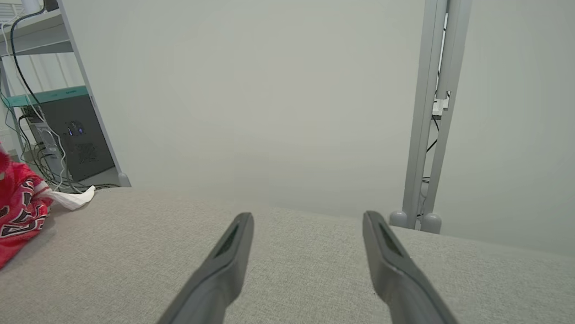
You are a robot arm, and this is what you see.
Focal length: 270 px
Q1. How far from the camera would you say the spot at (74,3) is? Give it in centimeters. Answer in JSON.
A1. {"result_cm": 84.1}

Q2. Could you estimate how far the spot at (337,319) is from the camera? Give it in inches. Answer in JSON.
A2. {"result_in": 7.9}

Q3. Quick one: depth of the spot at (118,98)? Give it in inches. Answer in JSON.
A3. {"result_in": 35.3}

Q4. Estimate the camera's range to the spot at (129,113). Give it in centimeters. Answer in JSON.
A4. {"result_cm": 90.2}

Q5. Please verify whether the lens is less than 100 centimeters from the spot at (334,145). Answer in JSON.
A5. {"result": true}

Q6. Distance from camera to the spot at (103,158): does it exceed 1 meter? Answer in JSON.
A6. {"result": true}

